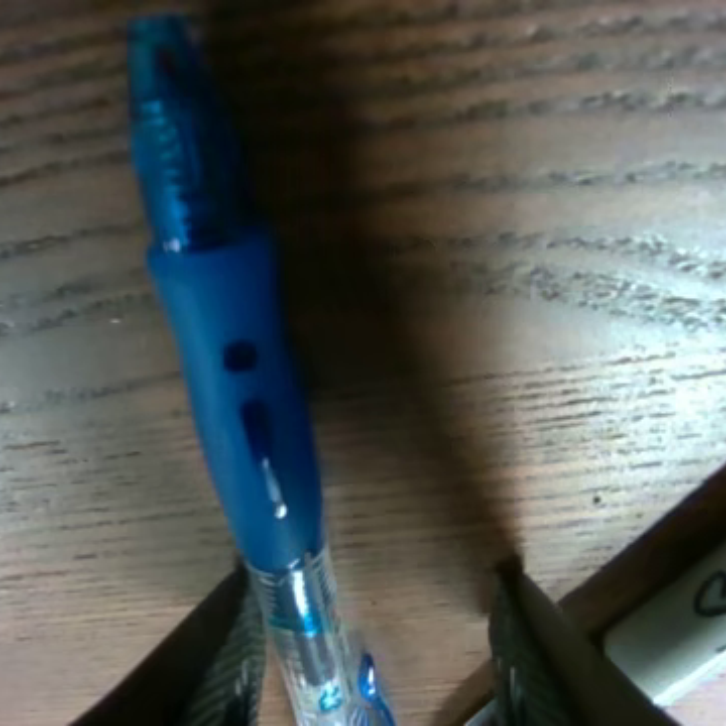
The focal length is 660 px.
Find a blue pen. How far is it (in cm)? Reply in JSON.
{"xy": [234, 384], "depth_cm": 6.7}
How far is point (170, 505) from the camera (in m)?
0.087
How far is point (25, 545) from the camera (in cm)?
9.2
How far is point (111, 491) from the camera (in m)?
0.085
